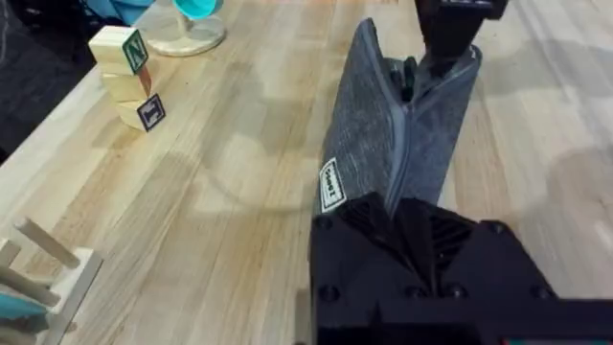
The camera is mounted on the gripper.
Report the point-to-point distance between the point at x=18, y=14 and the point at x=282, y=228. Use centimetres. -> The distance separating the point at x=18, y=14 and the point at x=282, y=228 is roughly 266.6 cm.
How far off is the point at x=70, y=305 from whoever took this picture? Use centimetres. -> The distance between the lens and the point at x=70, y=305 is 23.1 cm.
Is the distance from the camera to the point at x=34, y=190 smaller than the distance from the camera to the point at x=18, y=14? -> yep
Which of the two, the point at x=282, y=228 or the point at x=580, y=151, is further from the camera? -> Given the point at x=282, y=228 and the point at x=580, y=151, the farther one from the lens is the point at x=580, y=151.
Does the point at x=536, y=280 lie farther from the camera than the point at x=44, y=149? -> nope
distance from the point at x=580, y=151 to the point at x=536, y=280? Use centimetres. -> The real-world distance between the point at x=580, y=151 and the point at x=536, y=280 is approximately 29.6 cm.
